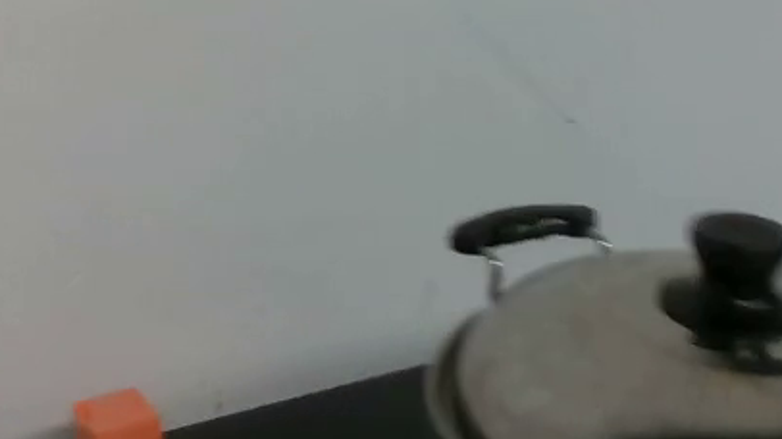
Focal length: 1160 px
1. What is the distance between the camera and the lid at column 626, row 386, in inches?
16 inches
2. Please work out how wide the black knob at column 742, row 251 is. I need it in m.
0.03 meters
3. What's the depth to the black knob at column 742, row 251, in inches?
16 inches
